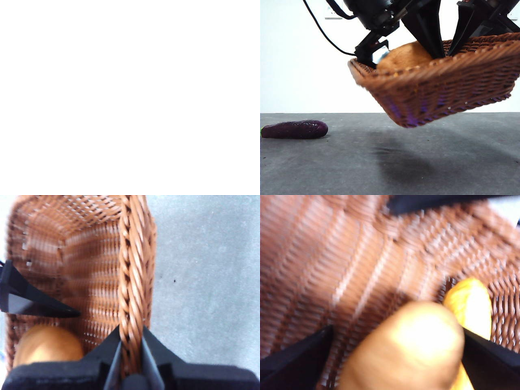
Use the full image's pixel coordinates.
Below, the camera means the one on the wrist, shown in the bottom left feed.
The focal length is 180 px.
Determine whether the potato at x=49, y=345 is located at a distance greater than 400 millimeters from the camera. nope
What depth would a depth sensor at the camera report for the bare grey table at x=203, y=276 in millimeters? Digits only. 283
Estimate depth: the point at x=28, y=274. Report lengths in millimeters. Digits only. 222
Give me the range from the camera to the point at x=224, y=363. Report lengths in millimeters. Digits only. 251
